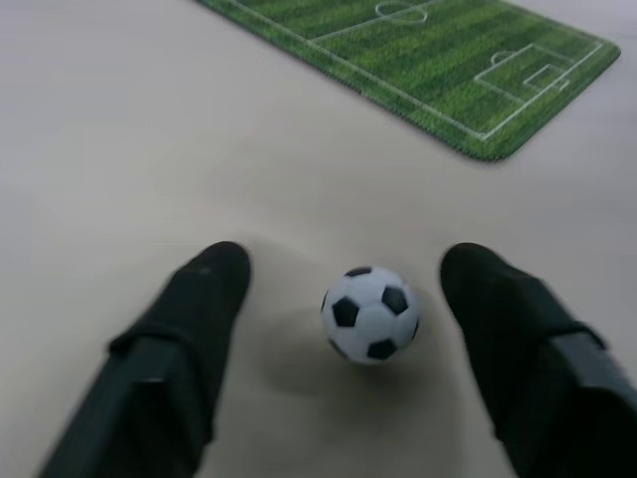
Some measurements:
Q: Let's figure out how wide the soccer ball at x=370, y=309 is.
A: Somewhere near 2.2 cm.
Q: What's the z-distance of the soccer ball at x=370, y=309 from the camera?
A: It's about 8.6 cm away.
